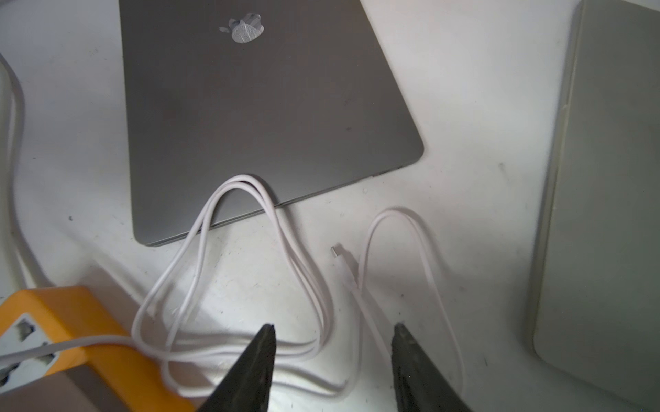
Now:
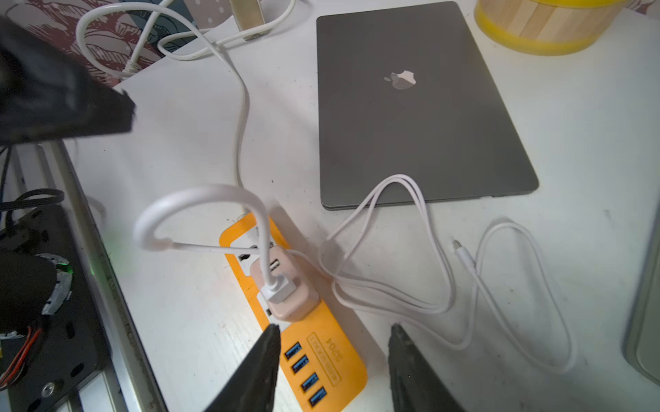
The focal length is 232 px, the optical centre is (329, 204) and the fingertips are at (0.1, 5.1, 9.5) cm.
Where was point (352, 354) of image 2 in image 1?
out of view
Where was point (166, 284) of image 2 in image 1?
out of view
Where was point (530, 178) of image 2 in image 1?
[414, 144]
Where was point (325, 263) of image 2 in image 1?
[147, 337]
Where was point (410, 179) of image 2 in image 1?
[253, 180]
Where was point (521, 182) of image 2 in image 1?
[403, 151]
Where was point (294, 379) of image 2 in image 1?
out of view
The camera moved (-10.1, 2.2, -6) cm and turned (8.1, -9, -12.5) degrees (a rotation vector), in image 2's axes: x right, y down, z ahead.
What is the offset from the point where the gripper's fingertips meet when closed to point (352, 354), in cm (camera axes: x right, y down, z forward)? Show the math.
In image 1: out of view, so can't triangulate
Estimated depth ≈ 16.4 cm
Right of the camera ≈ 1.6 cm
Down from the camera ≈ 9.9 cm
From the fingertips = (right, down, depth) - fingertips = (1.6, 9.9, 16.4) - (0.1, 5.1, 9.5) = (1.5, 4.8, 6.9) cm
If I closed now, would that point be between the fingertips? no
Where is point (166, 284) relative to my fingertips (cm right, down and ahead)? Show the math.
In image 1: out of view, so can't triangulate
Estimated depth ≈ 22.2 cm
Right of the camera ≈ -15.6 cm
Down from the camera ≈ 7.2 cm
From the fingertips = (right, down, depth) - fingertips = (-15.6, 7.2, 22.2) - (0.1, 5.1, 9.5) = (-15.7, 2.1, 12.7) cm
If I closed now, would that point be between the fingertips? no
